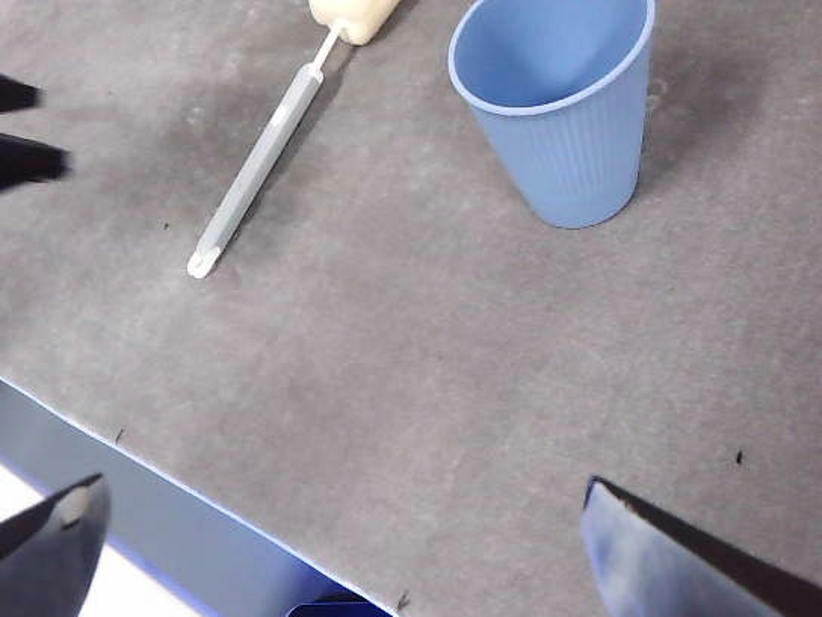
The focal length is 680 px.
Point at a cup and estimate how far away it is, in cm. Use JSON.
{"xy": [556, 114], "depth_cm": 27.5}
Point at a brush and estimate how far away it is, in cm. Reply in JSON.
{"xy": [254, 165], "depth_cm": 45.1}
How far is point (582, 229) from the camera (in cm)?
35.7
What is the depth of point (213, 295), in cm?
44.7
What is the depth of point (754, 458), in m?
0.285
